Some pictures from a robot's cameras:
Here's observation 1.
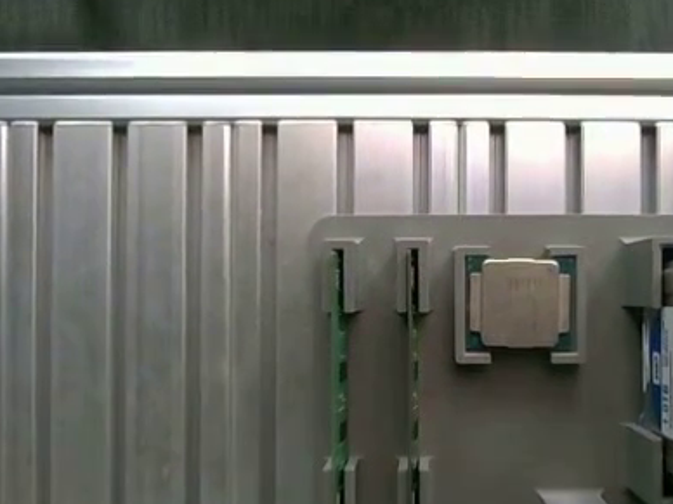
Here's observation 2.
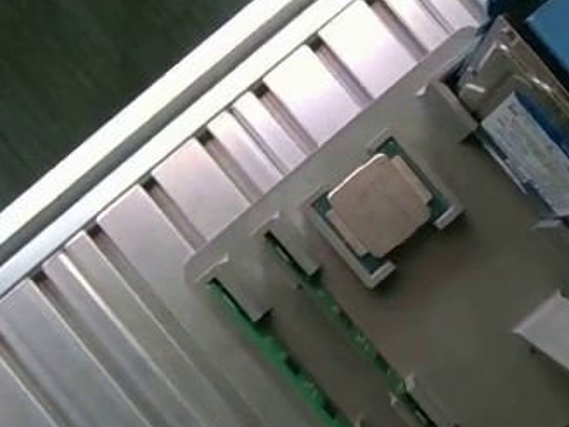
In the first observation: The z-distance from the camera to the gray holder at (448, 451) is 33.9cm.
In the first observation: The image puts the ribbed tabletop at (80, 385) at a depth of 36.8cm.
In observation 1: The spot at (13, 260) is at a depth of 37.7cm.
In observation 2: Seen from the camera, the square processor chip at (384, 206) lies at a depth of 34.6cm.
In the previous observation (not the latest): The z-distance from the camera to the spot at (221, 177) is 36.7cm.
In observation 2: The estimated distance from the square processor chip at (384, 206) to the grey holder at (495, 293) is 7.6cm.
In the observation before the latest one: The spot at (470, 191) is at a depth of 35.4cm.
